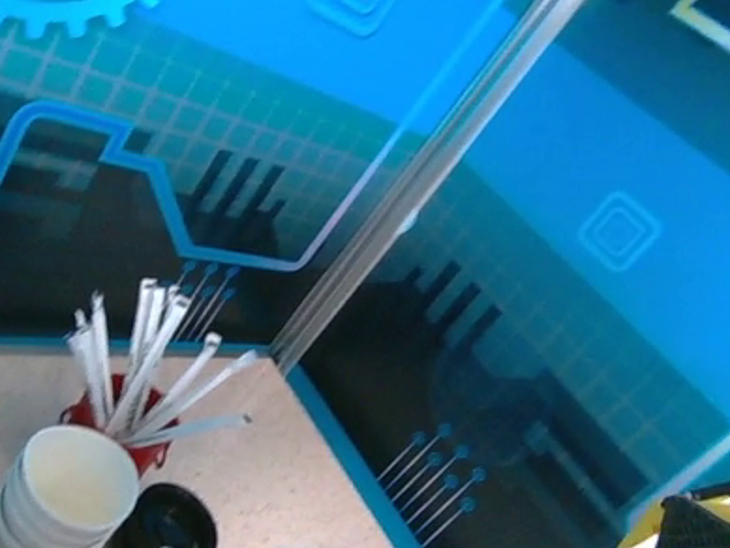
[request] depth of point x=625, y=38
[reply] 88.9 centimeters
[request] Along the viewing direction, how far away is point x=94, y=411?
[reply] 66.7 centimeters
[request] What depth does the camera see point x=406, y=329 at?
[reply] 105.4 centimeters
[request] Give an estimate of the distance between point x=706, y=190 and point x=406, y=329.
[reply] 42.7 centimeters
